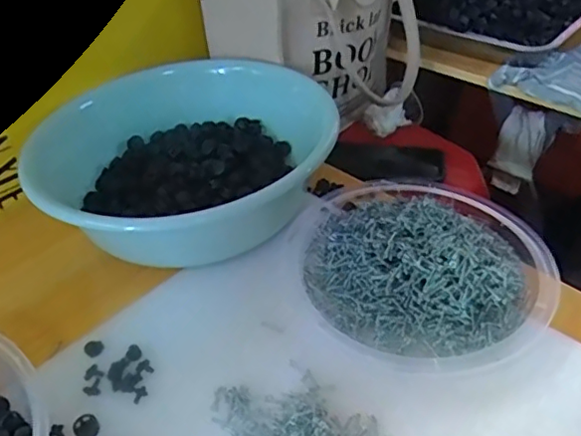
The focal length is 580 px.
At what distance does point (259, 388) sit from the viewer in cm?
46.0

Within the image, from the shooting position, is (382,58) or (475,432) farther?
(382,58)

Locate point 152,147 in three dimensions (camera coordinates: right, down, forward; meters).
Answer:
(-0.159, -0.081, 0.669)

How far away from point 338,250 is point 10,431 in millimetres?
303

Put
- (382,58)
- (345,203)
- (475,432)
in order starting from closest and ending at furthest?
(475,432), (345,203), (382,58)

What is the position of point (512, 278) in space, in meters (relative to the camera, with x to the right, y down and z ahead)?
(0.191, 0.052, 0.497)

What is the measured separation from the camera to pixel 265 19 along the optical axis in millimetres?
668

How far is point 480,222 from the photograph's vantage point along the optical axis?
0.584 meters

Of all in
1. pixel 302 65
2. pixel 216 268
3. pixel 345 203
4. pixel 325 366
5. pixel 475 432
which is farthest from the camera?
pixel 302 65

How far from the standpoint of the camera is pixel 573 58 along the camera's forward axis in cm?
73.6

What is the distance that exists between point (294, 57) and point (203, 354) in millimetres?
379

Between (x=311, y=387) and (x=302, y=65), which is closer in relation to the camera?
(x=311, y=387)

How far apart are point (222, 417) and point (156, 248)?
165mm

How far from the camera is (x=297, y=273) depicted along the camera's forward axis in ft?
1.796

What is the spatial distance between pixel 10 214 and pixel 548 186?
791 mm

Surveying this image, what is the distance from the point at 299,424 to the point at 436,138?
0.476m

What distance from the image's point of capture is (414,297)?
0.499m

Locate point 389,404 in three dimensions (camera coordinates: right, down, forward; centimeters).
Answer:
(7.5, 14.2, 44.0)

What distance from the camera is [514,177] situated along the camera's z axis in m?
0.887

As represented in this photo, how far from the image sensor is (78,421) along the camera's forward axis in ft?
1.438

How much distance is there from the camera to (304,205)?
2.053 ft

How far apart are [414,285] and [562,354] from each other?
0.128m

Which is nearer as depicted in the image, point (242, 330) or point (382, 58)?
point (242, 330)
